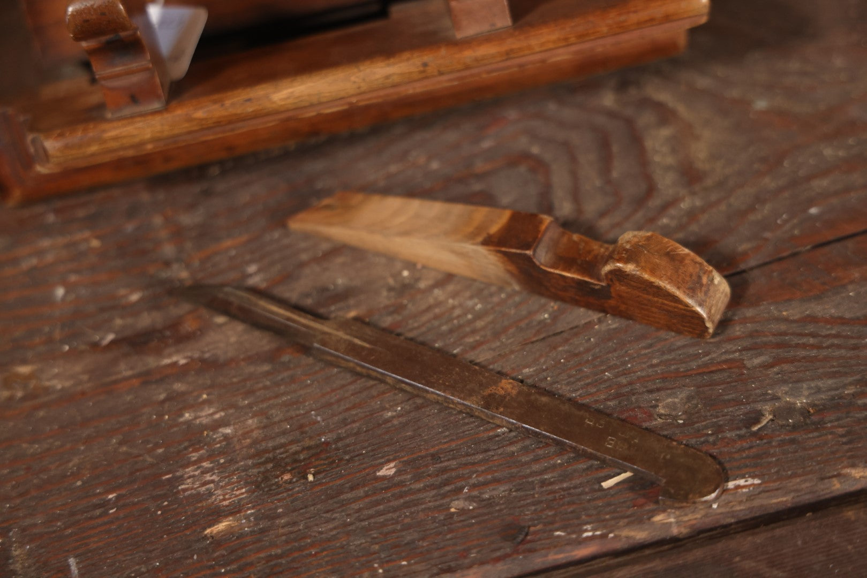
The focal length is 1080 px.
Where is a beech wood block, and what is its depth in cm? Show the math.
Position in the image: (530, 257)
Endpoints: (295, 215), (725, 299)
Size in pixels = sqrt((725 - 295)^2 + (299 - 215)^2) = 438 px
Physical size ≈ 15.0 cm
Distance = focal length * physical size / size in pixels = 1080 * 15.0 / 438 = 37.0 cm
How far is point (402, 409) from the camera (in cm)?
36.2
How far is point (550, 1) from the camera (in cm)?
41.0
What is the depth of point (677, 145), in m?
0.426
